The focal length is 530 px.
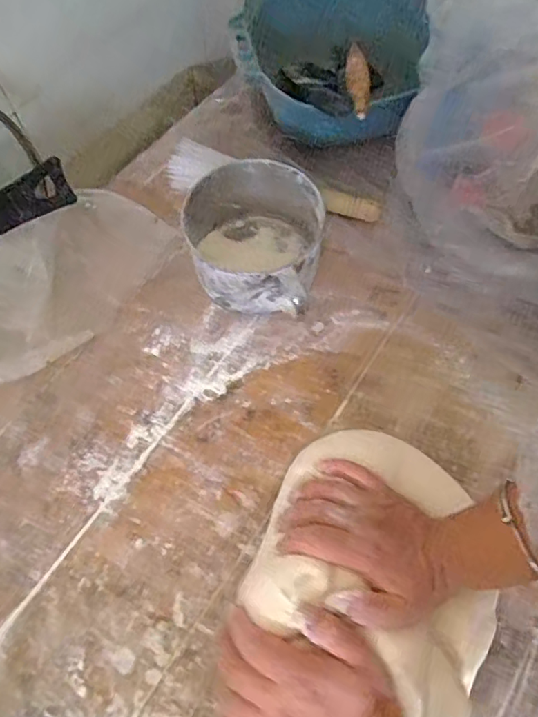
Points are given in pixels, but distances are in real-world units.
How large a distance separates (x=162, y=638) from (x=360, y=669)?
0.613ft

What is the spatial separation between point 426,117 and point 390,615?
420 mm

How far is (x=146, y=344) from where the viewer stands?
0.584m

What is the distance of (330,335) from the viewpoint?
23.14 inches

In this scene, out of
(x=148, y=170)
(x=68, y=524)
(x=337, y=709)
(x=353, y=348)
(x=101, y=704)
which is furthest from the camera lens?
(x=148, y=170)

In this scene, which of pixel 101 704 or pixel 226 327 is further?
pixel 226 327

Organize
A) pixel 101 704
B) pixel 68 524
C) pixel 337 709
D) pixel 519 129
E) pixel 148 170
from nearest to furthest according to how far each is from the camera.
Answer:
pixel 337 709, pixel 519 129, pixel 101 704, pixel 68 524, pixel 148 170

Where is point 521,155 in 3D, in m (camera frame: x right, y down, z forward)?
(0.202, -0.162, 0.417)

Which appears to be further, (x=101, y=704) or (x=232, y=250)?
(x=232, y=250)

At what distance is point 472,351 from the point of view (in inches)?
22.89

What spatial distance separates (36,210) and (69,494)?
299 millimetres

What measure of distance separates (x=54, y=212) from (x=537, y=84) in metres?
0.476

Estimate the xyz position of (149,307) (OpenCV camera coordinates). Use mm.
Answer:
(-136, -58, 602)

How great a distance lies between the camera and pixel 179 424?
0.546 meters

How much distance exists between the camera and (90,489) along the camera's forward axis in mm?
522

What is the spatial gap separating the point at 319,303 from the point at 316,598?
31.5cm

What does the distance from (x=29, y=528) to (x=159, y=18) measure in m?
0.885

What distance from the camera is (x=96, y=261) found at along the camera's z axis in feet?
1.975

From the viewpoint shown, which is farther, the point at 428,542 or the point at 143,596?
the point at 143,596

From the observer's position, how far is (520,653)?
47.8cm

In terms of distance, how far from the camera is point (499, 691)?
18.43 inches

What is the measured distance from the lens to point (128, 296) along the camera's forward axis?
0.605 meters

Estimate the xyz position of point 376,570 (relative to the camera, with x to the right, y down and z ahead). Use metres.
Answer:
(0.081, 0.160, 0.402)
